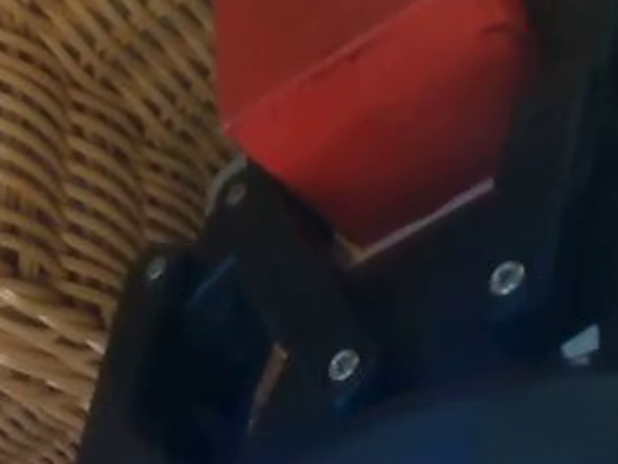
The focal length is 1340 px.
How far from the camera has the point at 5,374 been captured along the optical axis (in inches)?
11.63

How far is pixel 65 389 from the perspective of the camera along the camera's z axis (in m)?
0.297

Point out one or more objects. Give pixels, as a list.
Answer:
- cube [369, 29]

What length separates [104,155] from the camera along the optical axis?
11.84 inches

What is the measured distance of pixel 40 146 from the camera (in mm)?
286

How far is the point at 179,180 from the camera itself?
0.321 m

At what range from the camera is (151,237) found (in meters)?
0.309

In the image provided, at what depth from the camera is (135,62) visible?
30.1 cm

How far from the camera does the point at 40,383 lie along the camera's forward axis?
0.299m

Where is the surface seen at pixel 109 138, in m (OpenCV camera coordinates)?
(-0.045, -0.021, 0.303)
